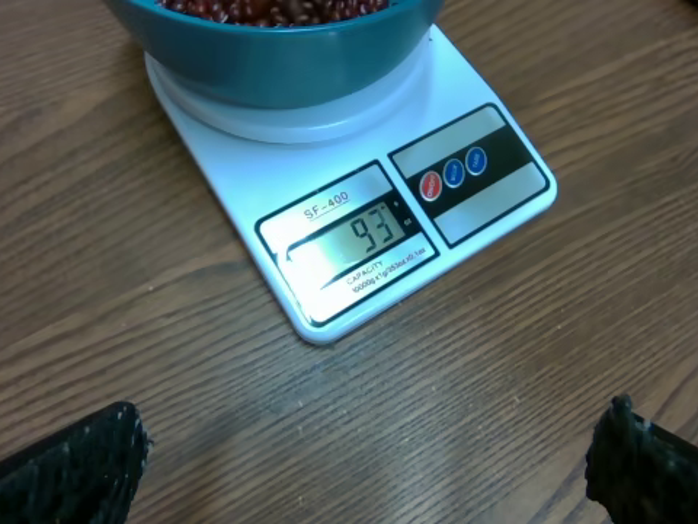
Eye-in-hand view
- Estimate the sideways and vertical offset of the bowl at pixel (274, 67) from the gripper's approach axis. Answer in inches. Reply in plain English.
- In gripper coordinates, pointing the fingers straight at the bowl at pixel (274, 67) calls for a shift of 1.4 inches left and 2.4 inches up.
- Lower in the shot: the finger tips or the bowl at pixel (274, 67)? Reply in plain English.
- In the shot, the finger tips appear lower than the bowl at pixel (274, 67).
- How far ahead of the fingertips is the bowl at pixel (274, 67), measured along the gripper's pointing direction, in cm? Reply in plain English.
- To be level with the bowl at pixel (274, 67), the gripper must still advance 10.7 centimeters.
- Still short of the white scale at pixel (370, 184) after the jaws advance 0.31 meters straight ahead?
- No.
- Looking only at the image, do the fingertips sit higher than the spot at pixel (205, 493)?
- Yes.
